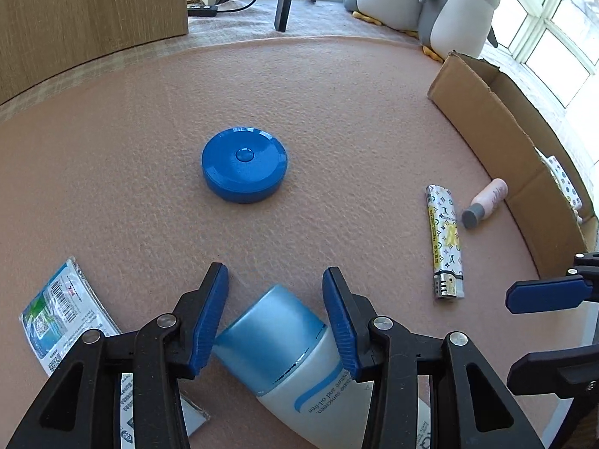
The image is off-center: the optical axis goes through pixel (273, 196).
**Question:** The camera defines the axes x right, y down, z forward. What's the position of the round blue tape measure relative to it in cm?
**Answer:** [-1.9, -2.2, 14.7]

**Question:** x, y, z in cm of the patterned lighter relative to the camera (x right, y down, z forward)?
**Answer:** [11.3, 0.0, 15.7]

